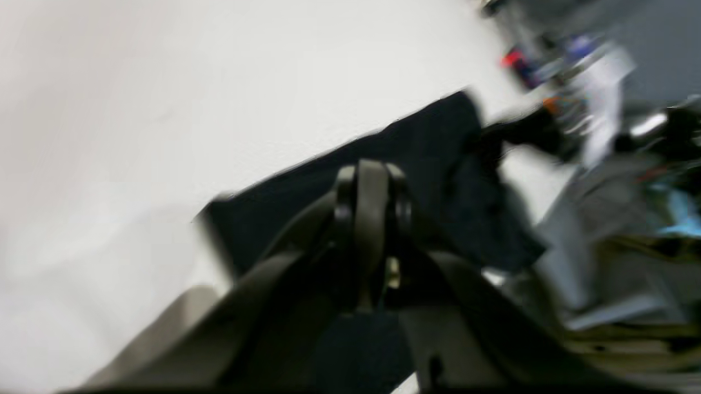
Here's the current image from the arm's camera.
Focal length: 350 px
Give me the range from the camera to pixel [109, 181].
approx. 8.7 inches
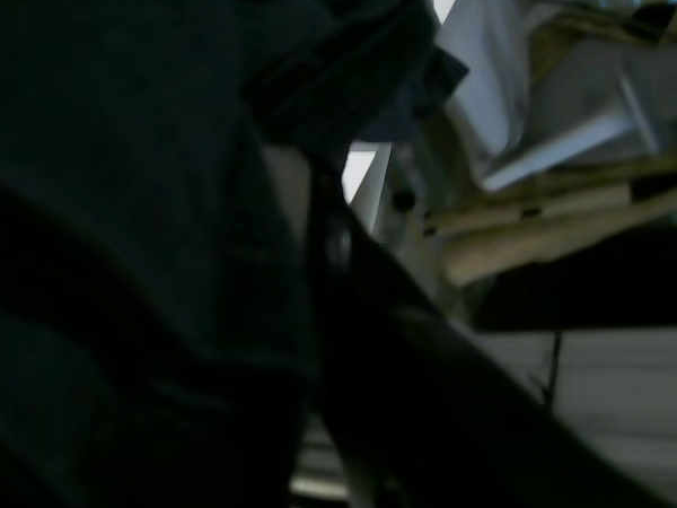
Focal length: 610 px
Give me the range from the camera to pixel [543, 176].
approx. 62.8 inches
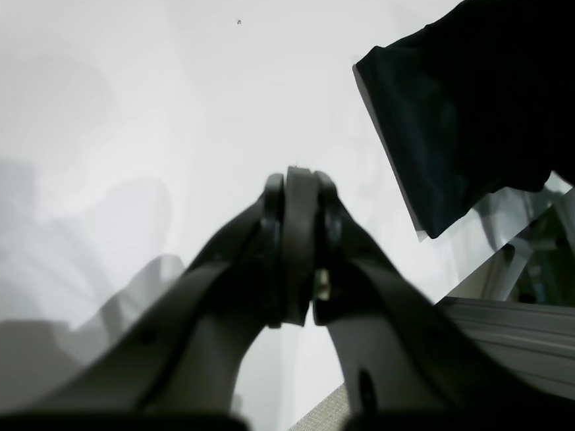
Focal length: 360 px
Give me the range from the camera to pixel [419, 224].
approx. 14.2 inches
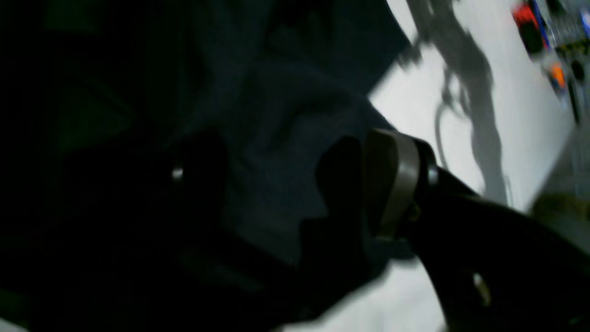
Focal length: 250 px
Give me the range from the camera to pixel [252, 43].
approx. 6.2 inches
